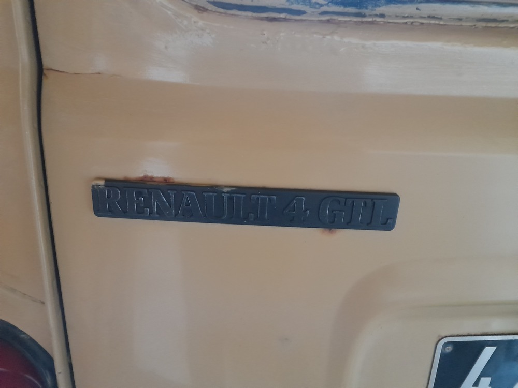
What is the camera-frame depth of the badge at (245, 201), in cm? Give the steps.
Edge pixels: (92, 197), (397, 212)
Physical size parallel to the image plane ≈ 21.3 cm
Apparent size = √((397 − 92)² + (212 − 197)²) = 305 px
Focal length ≈ 370 px
Distance = focal length × physical size / apparent size = 370 × 21.3 / 305 = 25.8 cm
